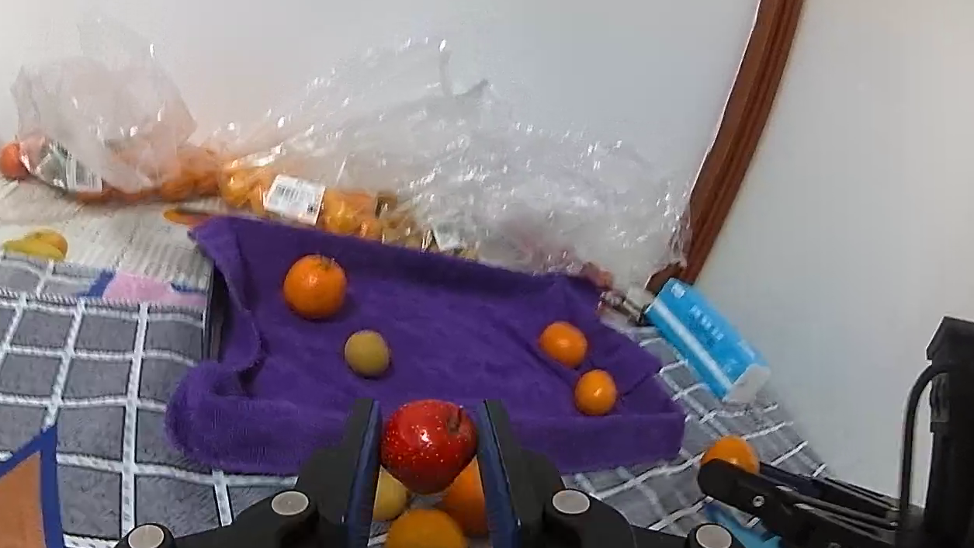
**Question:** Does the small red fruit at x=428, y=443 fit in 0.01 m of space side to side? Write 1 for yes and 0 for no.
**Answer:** 0

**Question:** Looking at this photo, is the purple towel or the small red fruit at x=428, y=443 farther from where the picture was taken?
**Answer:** The purple towel, it's more distant.

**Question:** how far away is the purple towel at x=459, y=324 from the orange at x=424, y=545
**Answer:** Roughly 0.228 m in a straight line.

